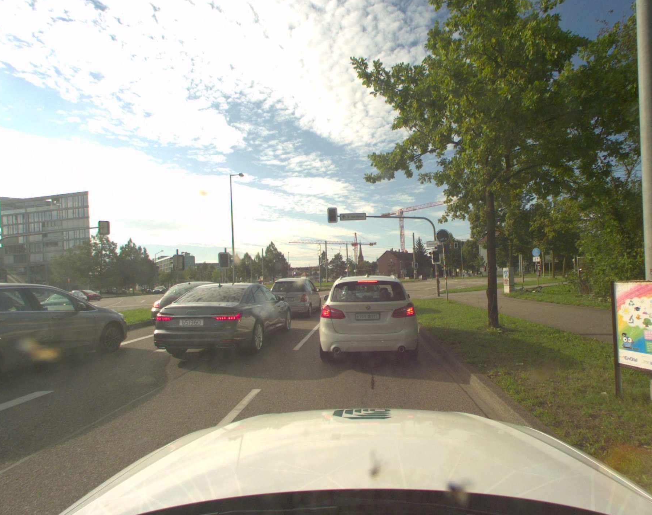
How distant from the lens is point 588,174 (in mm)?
6516

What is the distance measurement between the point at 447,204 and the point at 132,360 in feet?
28.3

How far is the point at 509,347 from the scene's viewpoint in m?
5.93

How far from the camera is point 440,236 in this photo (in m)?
16.8

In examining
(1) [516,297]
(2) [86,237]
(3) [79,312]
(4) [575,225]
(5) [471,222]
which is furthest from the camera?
(2) [86,237]

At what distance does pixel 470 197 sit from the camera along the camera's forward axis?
31.4ft

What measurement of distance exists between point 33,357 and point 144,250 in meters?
85.4

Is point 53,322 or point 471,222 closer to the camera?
point 53,322

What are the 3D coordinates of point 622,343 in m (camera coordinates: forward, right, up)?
(3.36, 3.10, -0.88)

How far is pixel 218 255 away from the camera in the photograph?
2190 centimetres

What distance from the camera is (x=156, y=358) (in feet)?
21.9

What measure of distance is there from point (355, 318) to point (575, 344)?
399 centimetres

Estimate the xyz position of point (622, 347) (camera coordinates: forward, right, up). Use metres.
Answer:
(3.36, 3.10, -0.93)

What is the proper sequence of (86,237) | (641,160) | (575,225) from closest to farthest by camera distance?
(641,160)
(575,225)
(86,237)

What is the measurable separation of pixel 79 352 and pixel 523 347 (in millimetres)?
8308

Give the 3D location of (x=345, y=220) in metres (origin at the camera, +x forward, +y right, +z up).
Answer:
(23.74, 1.47, 2.46)

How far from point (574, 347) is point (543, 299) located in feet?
32.9

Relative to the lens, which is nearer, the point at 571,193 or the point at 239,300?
the point at 239,300

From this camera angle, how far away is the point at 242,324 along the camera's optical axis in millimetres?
6645

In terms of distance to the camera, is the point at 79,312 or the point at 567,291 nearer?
the point at 79,312

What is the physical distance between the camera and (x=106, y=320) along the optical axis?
25.8 ft

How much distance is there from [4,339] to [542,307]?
13769mm

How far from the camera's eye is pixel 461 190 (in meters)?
9.21
